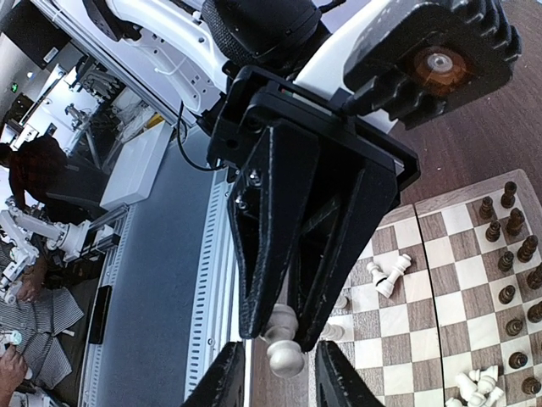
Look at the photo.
Taking depth into account, the spot at pixel (325, 170) and the spot at pixel (188, 260) are 45cm apart.
The spot at pixel (327, 52) sits 10cm from the camera.
The photo places the spot at pixel (180, 84) at a depth of 41cm.
The spot at pixel (188, 260) lies at roughly 52cm from the camera.
Checking the spot at pixel (325, 170) against the spot at pixel (39, 129), the one with less depth is the spot at pixel (325, 170).
